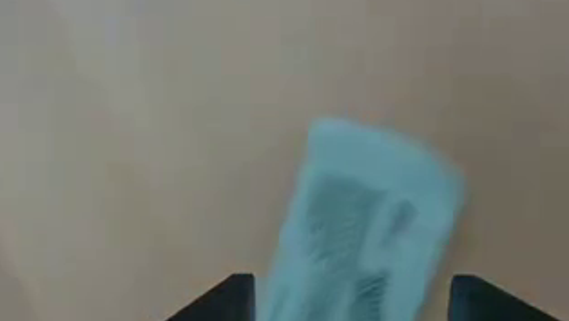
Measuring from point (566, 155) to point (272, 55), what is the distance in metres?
0.064

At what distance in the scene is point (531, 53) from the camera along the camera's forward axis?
11.7 cm

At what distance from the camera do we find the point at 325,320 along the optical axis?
13.2 centimetres

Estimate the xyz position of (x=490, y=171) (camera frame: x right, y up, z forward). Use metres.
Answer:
(0.042, -0.002, 0.121)

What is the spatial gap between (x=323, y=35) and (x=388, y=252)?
49mm

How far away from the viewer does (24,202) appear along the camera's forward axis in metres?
0.152

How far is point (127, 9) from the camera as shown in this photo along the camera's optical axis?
140mm

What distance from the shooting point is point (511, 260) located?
4.74 inches

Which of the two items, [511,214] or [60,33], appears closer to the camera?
[511,214]

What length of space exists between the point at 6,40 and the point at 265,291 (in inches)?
3.57

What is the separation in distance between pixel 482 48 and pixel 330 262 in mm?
55

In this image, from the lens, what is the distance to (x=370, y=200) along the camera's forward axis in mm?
127

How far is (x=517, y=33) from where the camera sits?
0.118m

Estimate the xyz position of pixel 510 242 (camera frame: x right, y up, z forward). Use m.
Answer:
(0.047, -0.017, 0.120)

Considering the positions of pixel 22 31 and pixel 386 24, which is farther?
pixel 22 31

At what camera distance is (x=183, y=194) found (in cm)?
14.0
